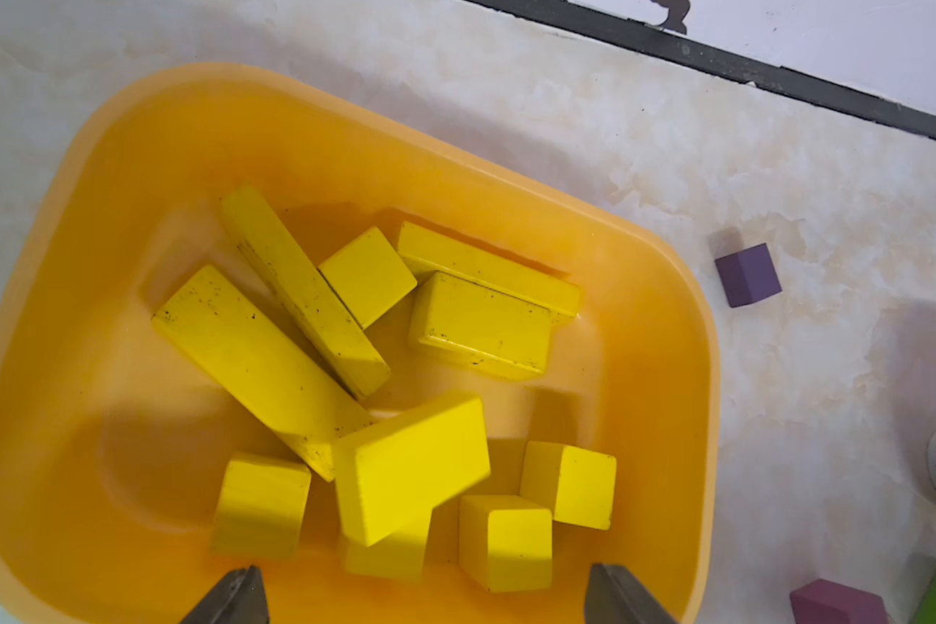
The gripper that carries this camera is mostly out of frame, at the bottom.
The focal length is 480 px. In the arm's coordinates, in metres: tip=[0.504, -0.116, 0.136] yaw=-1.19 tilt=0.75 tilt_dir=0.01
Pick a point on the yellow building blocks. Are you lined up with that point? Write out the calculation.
Yellow building blocks: pixel (409, 471)
Where the gripper would land if lowered vertically: (359, 538)
Offset right in the picture: about 0.017 m
Offset up in the picture: about 0.019 m
Picture right, in the arm's axes = (cos(yaw), sin(yaw)) = (cos(-1.19), sin(-1.19)) = (0.372, -0.928)
Picture up, in the arm's axes = (-sin(yaw), cos(yaw)) = (0.928, 0.372)
Move = offset right * picture right + offset up * picture up = 0.017 * (0.372, -0.928) + 0.019 * (0.928, 0.372) = (0.024, -0.009) m
Target = tip + move = (0.504, -0.116) + (0.024, -0.009) = (0.528, -0.125) m
Distance to move = sqrt(0.024^2 + (-0.009)^2) = 0.026 m
Lined up (within 0.02 m)? 0.026 >= 0.02, so no
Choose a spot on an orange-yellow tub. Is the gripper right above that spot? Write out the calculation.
Orange-yellow tub: pixel (39, 375)
Where the gripper would land if lowered vertically: (359, 538)
Offset right in the picture: about -0.093 m
Offset up in the picture: about 0.046 m
Picture right, in the arm's axes = (cos(yaw), sin(yaw)) = (cos(-1.19), sin(-1.19)) = (0.372, -0.928)
Picture up, in the arm's axes = (-sin(yaw), cos(yaw)) = (0.928, 0.372)
Move = offset right * picture right + offset up * picture up = -0.093 * (0.372, -0.928) + 0.046 * (0.928, 0.372) = (0.008, 0.103) m
Target = tip + move = (0.504, -0.116) + (0.008, 0.103) = (0.512, -0.013) m
Distance to move = sqrt(0.008^2 + 0.103^2) = 0.103 m
Lined up (within 0.02 m)? 0.103 >= 0.02, so no
